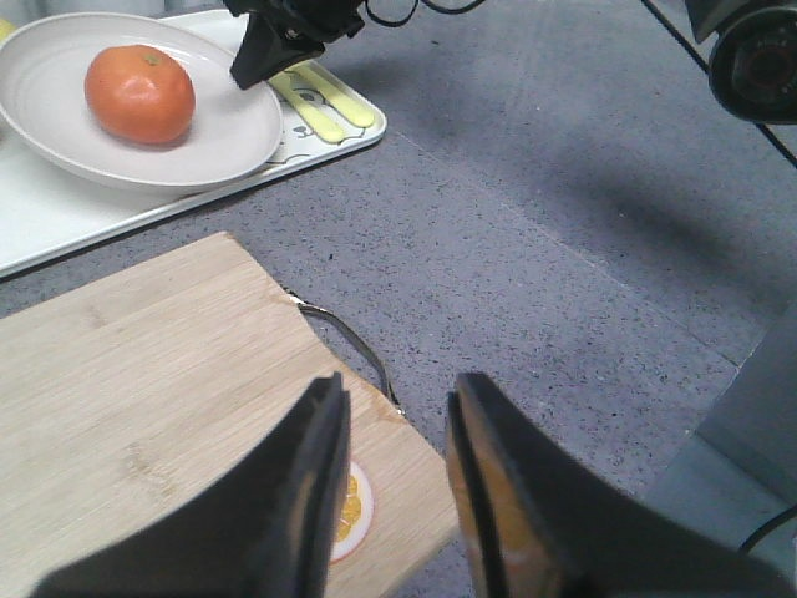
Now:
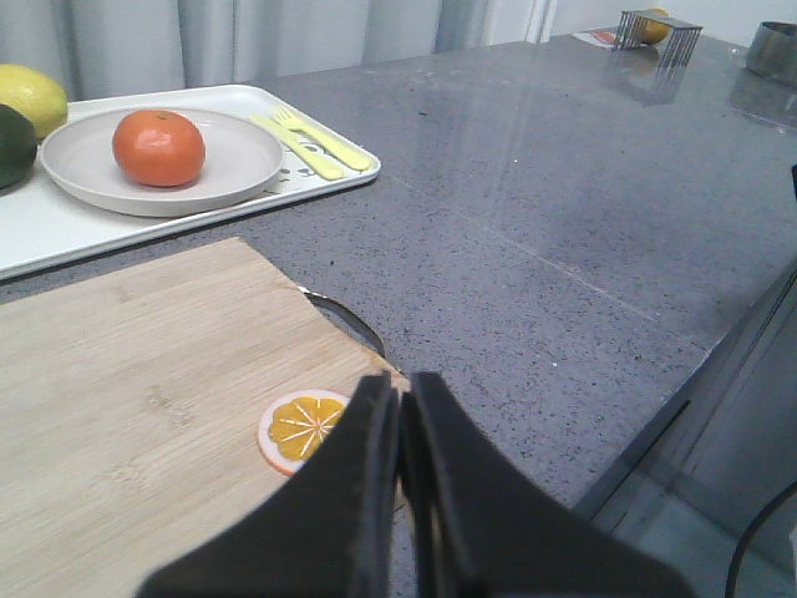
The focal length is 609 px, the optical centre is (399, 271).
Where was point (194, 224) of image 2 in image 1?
[179, 210]
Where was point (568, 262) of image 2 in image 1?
[592, 249]
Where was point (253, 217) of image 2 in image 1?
[244, 195]
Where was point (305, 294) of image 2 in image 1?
[300, 308]
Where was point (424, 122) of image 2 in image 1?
[435, 55]
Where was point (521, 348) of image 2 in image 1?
[536, 368]
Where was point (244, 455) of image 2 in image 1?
hidden
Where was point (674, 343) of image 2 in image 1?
[703, 357]
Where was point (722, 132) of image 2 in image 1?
hidden
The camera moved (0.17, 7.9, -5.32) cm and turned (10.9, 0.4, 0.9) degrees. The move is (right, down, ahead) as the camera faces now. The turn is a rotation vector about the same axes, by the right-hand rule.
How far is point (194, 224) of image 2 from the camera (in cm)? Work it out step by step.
Match in image 1: (179, 210)
Lens distortion: small
With the camera's turn undone = (179, 210) rotated by (-10.9, -0.4, -0.9) degrees = (174, 330)
Shift in y = 330 - 224 = 106 px
Pixels from centre = 330 - 271 = 59 px
Depth = (focal length · move down - pixels from centre · move ahead) / shift = (609 · 7.9 - 59 · (-5.32)) / 106 = (4811.1 - (-313.88)) / 106 = 5124.98 / 106 = 48.3 cm
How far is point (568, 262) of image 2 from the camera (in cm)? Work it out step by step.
Match in image 1: (592, 249)
Lens distortion: small
With the camera's turn undone = (592, 249) rotated by (-10.9, -0.4, -0.9) degrees = (590, 362)
Shift in y = 362 - 262 = 100 px
Pixels from centre = 362 - 271 = 91 px
Depth = (focal length · move down - pixels from centre · move ahead) / shift = (609 · 7.9 - 91 · (-5.32)) / 100 = (4811.1 - (-484.12)) / 100 = 5295.22 / 100 = 53.0 cm
